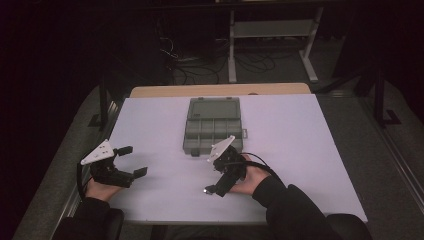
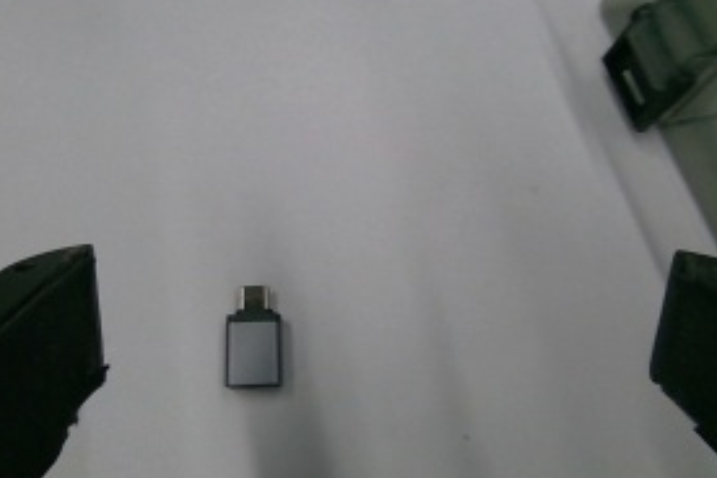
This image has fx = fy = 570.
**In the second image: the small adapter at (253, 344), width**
Somewhere near 1.4 cm.

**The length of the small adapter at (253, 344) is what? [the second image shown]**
2.6 cm, roughly.

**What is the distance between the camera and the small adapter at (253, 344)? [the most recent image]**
The depth is 14.5 cm.

